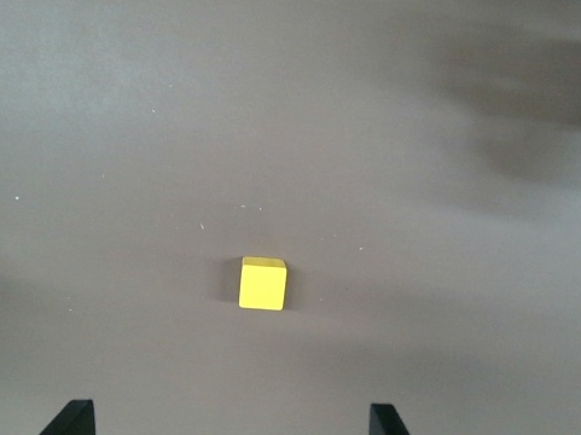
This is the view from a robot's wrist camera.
the spot at pixel (253,301) depth value = 51.7 centimeters
camera-to-spot at pixel (237,149) distance = 54.7 centimeters
the spot at pixel (510,34) depth value = 55.3 centimeters
